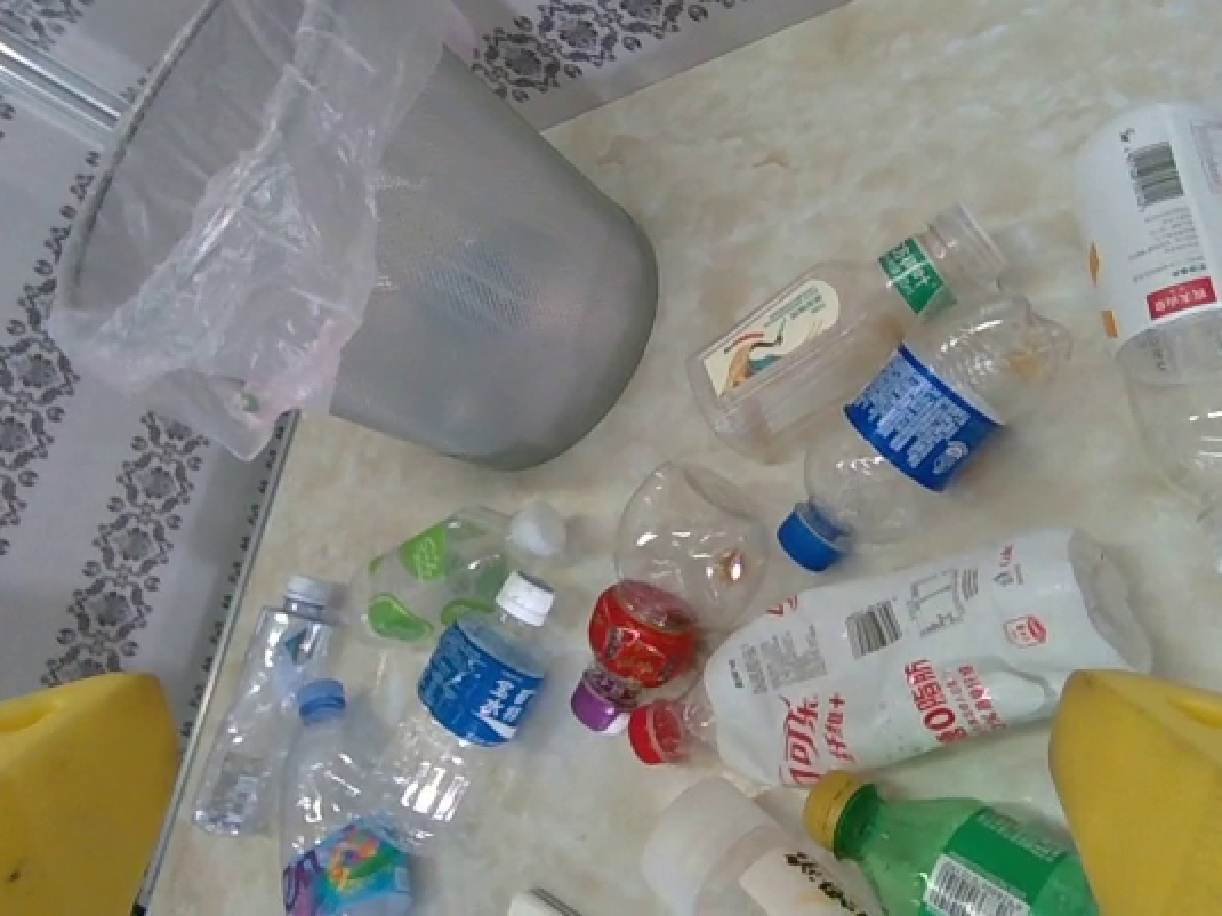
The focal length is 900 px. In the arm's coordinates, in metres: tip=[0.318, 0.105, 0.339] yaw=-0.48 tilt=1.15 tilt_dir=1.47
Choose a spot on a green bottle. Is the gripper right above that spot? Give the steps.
Green bottle: at (939, 857)
Spot straight below the gripper: (1217, 869)
Gap right in the picture ≈ -0.073 m
Gap up in the picture ≈ 0.005 m
Picture right, in the arm's axes = (cos(yaw), sin(yaw)) = (cos(-0.48), sin(-0.48)) = (0.887, -0.462)
Picture up, in the arm's axes = (-sin(yaw), cos(yaw)) = (0.462, 0.887)
Move = gap right × picture right + gap up × picture up = -0.073 × (0.887, -0.462) + 0.005 × (0.462, 0.887) = (-0.062, 0.038) m
Goal = tip + move = (0.318, 0.105) + (-0.062, 0.038) = (0.256, 0.143) m
Distance to move = √((-0.062)² + 0.038²) = 0.073 m
Lined up (within 0.02 m)? 0.073 ≥ 0.02, so no
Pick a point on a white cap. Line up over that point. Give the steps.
White cap: at (711, 814)
Spot straight below the gripper: (1217, 869)
Gap right in the picture ≈ -0.175 m
Gap up in the picture ≈ 0.027 m
Picture right, in the arm's axes = (cos(yaw), sin(yaw)) = (cos(-0.48), sin(-0.48)) = (0.887, -0.462)
Picture up, in the arm's axes = (-sin(yaw), cos(yaw)) = (0.462, 0.887)
Move = gap right × picture right + gap up × picture up = -0.175 × (0.887, -0.462) + 0.027 × (0.462, 0.887) = (-0.143, 0.105) m
Goal = tip + move = (0.318, 0.105) + (-0.143, 0.105) = (0.175, 0.210) m
Distance to move = √((-0.143)² + 0.105²) = 0.177 m
Lined up before moving (within 0.02 m)? 0.177 ≥ 0.02, so no
